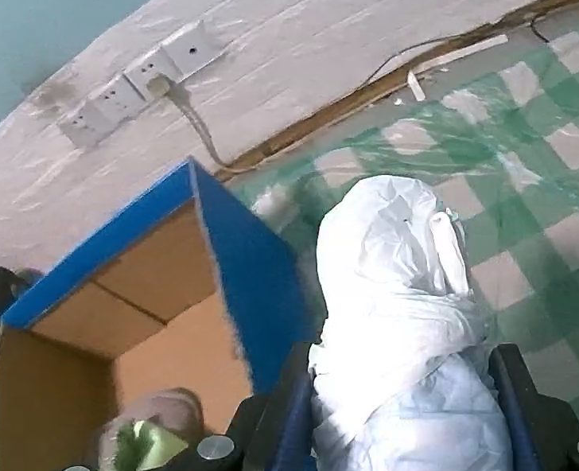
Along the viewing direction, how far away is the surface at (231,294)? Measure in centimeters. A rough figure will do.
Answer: 22 cm
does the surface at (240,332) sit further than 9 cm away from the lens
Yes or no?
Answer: yes
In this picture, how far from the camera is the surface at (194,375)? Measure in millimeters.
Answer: 355 mm
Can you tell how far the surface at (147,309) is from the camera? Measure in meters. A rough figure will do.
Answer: 0.38 m
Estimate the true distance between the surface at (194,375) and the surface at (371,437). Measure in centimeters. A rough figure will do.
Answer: 29 cm
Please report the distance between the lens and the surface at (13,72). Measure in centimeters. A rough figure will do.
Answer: 75 cm
